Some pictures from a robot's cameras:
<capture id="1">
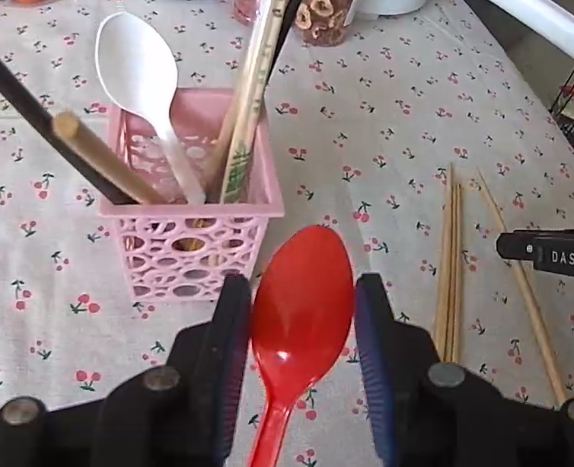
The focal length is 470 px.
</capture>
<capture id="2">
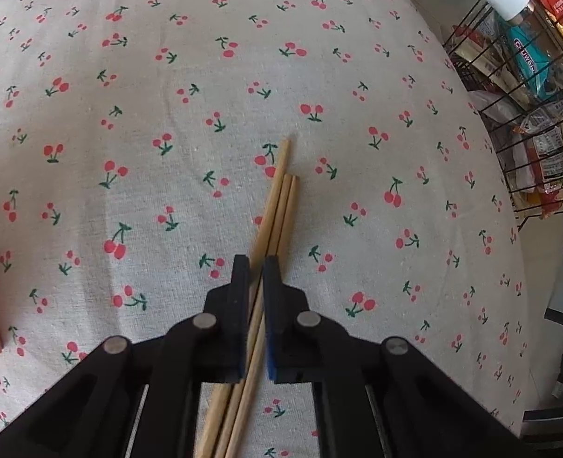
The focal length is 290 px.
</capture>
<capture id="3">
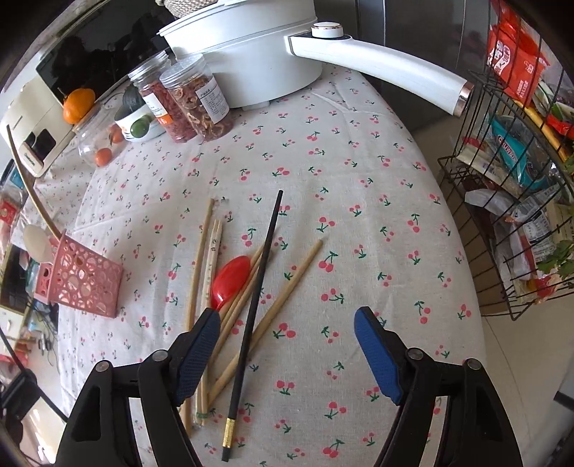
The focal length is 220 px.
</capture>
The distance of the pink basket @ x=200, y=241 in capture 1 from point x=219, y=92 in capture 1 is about 2.9in.
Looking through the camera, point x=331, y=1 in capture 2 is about 6.6in away.
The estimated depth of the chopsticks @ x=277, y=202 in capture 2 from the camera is 5.5in.
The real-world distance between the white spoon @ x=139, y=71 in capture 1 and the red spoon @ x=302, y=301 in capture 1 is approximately 5.5in.
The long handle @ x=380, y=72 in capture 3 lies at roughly 5.6in from the camera.
